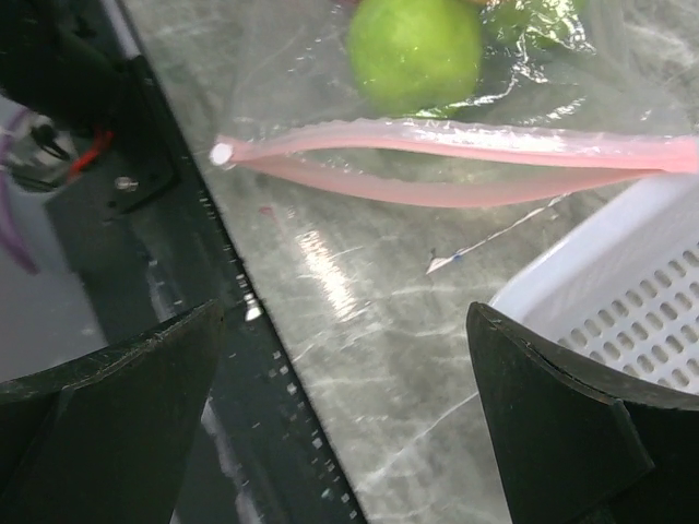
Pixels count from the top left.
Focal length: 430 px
How far is the surface at (x=99, y=346) from where the picture was taken?
31.9 centimetres
The surface at (x=477, y=475) or the surface at (x=512, y=337): which one is farther away from the camera?
The surface at (x=477, y=475)
hey which is further back, the surface at (x=311, y=278) or the surface at (x=165, y=371)
The surface at (x=311, y=278)
Of the two, the surface at (x=403, y=413) and the surface at (x=189, y=353), which one is farther back?
The surface at (x=403, y=413)
Q: distance between the surface at (x=477, y=475) and the surface at (x=99, y=346)?
28.1 centimetres
